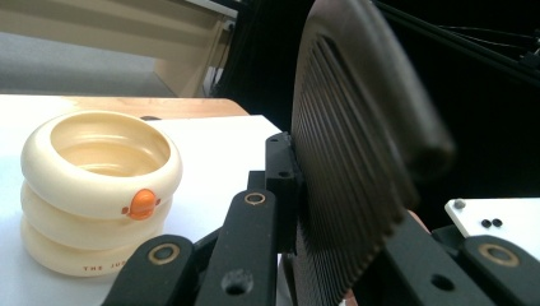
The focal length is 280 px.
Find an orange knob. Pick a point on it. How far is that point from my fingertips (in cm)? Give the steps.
Where the fingertips would meet: at (295, 168), depth ≈ 11.2 cm
Orange knob: at (143, 202), depth ≈ 17.9 cm
Forward = object depth − fingertip depth = 17.9 − 11.2 = 6.7 cm
Right of the fingertips ≈ -9.2 cm
Down from the fingertips ≈ 2.6 cm
Total distance = √(forward² + right² + down²) = √(6.7² + (-9.2)² + 2.6²) = 11.7 cm
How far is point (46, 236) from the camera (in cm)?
18.7
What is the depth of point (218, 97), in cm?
153.4
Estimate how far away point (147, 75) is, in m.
2.057
